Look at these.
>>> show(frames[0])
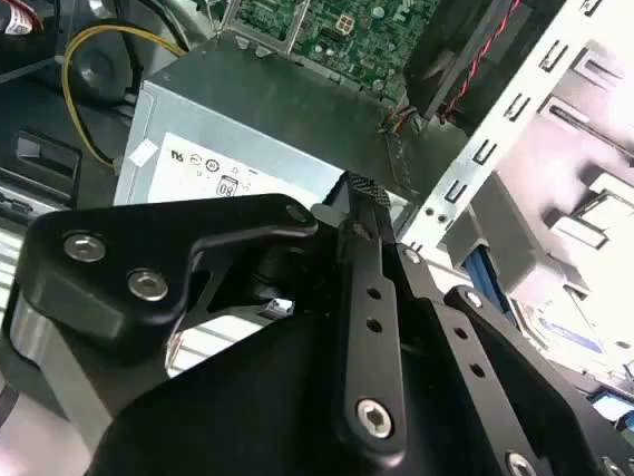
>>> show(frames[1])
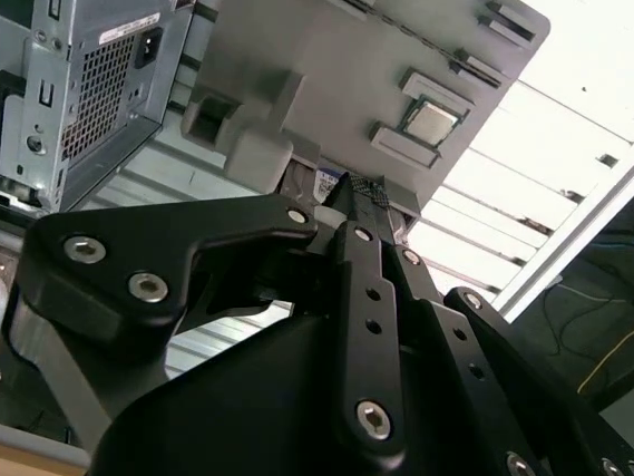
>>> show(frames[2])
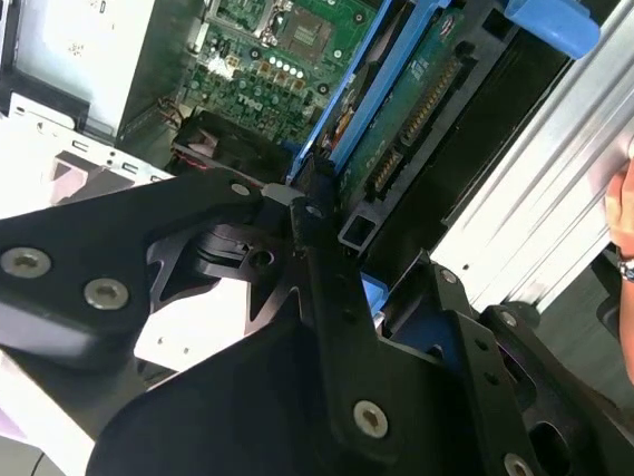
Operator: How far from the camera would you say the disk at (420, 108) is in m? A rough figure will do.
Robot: Roughly 0.11 meters.
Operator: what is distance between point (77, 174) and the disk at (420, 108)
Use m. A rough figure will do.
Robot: Roughly 0.50 meters.
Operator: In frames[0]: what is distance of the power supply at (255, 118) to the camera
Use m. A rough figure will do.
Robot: Roughly 0.21 meters.
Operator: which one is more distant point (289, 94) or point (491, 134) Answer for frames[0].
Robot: Point (289, 94).
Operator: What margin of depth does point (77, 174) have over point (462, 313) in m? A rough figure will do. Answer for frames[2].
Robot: Roughly 0.40 meters.
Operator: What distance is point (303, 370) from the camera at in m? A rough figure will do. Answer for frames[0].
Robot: Roughly 0.08 meters.
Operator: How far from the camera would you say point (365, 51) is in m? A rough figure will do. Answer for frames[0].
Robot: Roughly 0.31 meters.
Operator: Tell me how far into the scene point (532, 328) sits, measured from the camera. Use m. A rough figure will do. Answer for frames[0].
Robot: Roughly 0.30 meters.
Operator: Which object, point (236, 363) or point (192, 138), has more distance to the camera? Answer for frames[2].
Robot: Point (192, 138).
